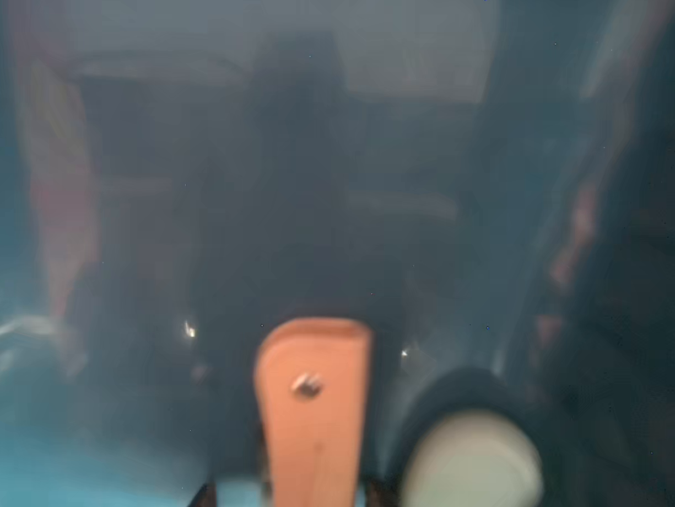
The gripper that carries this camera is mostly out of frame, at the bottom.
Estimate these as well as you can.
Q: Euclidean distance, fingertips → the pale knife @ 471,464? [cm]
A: 4.3
